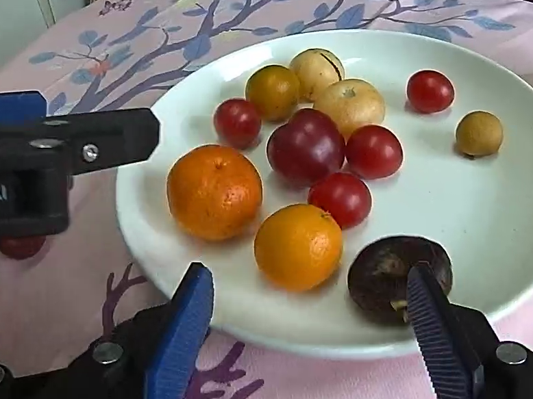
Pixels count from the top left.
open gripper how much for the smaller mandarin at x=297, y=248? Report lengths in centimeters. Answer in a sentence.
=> The breadth of the smaller mandarin at x=297, y=248 is about 3.8 centimeters.
